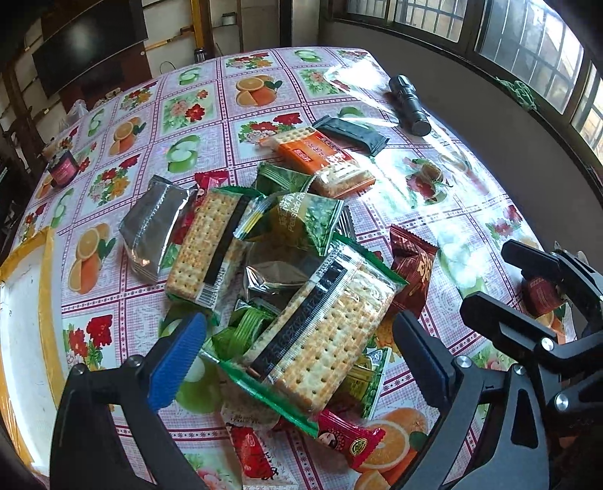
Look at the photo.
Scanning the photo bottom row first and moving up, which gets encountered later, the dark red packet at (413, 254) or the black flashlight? the black flashlight
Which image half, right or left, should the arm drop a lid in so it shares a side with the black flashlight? right
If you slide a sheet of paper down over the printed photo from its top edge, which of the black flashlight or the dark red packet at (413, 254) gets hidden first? the black flashlight
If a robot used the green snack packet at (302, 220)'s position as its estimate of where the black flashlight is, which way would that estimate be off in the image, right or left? left
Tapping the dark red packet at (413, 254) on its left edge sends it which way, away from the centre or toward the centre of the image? away from the centre
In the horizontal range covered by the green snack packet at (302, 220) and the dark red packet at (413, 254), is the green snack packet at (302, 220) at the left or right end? left
